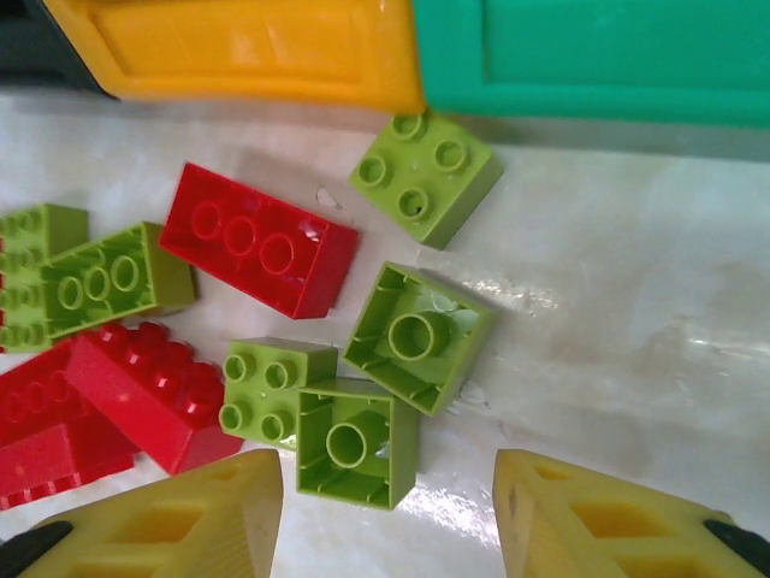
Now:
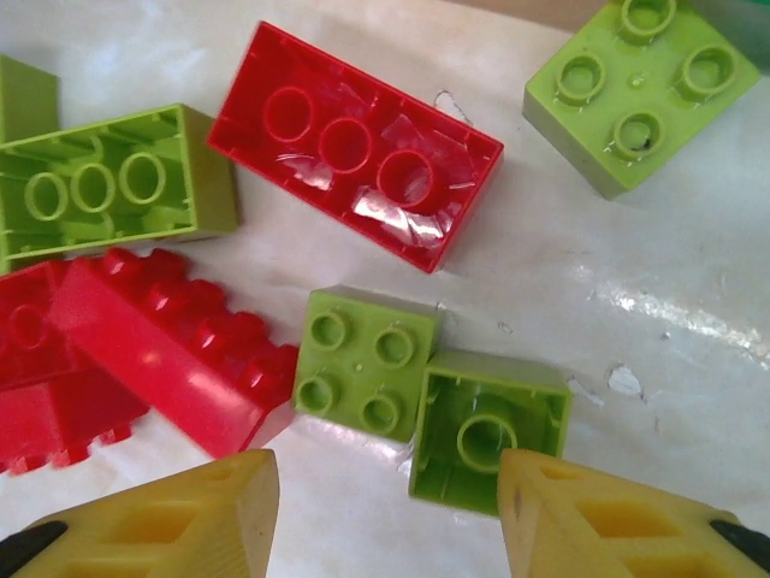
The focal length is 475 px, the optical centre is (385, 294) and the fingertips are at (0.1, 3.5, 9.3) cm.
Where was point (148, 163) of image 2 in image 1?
[128, 263]
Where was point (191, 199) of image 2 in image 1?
[151, 284]
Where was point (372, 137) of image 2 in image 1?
[256, 229]
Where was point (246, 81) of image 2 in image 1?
[179, 201]
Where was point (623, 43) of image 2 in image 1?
[401, 144]
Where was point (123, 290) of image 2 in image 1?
[110, 352]
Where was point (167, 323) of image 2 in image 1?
[136, 373]
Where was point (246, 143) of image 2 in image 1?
[183, 243]
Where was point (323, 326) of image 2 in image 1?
[232, 365]
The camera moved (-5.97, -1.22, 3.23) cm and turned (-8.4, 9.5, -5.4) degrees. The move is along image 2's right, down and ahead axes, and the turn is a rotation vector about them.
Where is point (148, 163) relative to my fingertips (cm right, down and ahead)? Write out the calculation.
Same point in image 1: (128, 263)
Lens distortion: small
Without the rotation = (128, 263) rotated by (8.4, -9.5, 5.4) degrees = (15, 152)
Parallax in x = 15 - 148 = -133 px
Pixels from centre = 15 - 385 = -370 px
Depth = (focal length * move right - pixels from centre * move ahead) / parallax = (475 * (-5.97) - (-370) * 3.23) / (-133) = (-2835.75 - (-1195.1)) / (-133) = -1640.65 / (-133) = 12.3 cm
Right of the camera = (x - centre x) * depth / focal length = (148 - 385) * 12.3 / 475 = -6.1 cm
Down from the camera = (y - centre y) * depth / focal length = (163 - 294) * 12.3 / 475 = -3.4 cm
From the fingertips = (right, down, depth) - fingertips = (-6.1, -3.4, 12.3) - (0.1, 3.5, 9.3) = (-6.2, -6.9, 3.0) cm
Would the fingertips close on that exact spot? no
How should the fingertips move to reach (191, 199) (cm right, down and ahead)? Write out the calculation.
Same point in image 1: (151, 284)
Lens distortion: small
Without the rotation = (151, 284) rotated by (8.4, -9.5, 5.4) degrees = (43, 180)
Parallax in x = 43 - 191 = -148 px
Pixels from centre = 43 - 385 = -342 px
Depth = (focal length * move right - pixels from centre * move ahead) / parallax = (475 * (-5.97) - (-342) * 3.23) / (-148) = (-2835.75 - (-1104.66)) / (-148) = -1731.09 / (-148) = 11.7 cm
Right of the camera = (x - centre x) * depth / focal length = (191 - 385) * 11.7 / 475 = -4.8 cm
Down from the camera = (y - centre y) * depth / focal length = (199 - 294) * 11.7 / 475 = -2.3 cm
From the fingertips = (right, down, depth) - fingertips = (-4.8, -2.3, 11.7) - (0.1, 3.5, 9.3) = (-4.9, -5.8, 2.4) cm
Would the fingertips close on that exact spot? no
